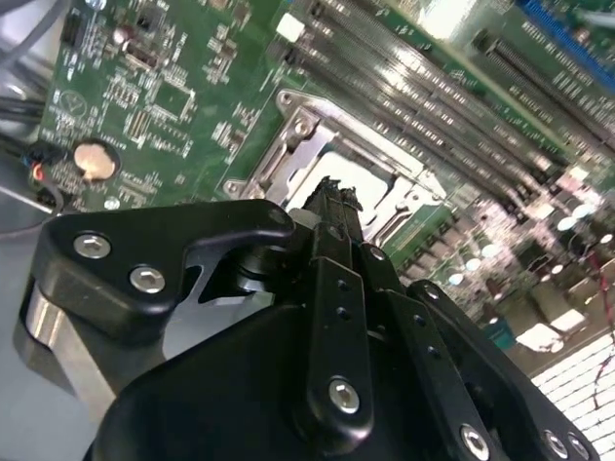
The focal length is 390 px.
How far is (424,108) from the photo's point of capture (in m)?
0.178

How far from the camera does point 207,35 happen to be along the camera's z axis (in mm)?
164

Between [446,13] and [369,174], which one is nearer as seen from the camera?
[446,13]

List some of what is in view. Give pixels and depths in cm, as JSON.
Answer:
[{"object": "cover", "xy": [288, 153], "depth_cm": 18.9}]

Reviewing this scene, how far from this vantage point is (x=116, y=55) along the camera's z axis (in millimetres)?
169

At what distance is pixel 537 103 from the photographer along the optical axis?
0.572 feet

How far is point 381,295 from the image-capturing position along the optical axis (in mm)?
102

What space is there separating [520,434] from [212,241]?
0.078 meters

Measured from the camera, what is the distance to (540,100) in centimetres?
17.2

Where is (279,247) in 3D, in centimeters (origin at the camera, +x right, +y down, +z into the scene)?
(-0.8, 0.5, 10.9)

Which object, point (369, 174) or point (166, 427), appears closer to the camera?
point (166, 427)

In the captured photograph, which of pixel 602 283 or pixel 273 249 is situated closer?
pixel 273 249

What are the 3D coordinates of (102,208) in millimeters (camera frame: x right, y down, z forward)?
(-116, -13, 217)

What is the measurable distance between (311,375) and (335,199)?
0.307 ft

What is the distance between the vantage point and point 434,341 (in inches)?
3.45

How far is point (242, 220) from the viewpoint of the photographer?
3.96 inches

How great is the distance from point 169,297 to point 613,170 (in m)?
0.225

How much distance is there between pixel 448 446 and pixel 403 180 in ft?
0.492
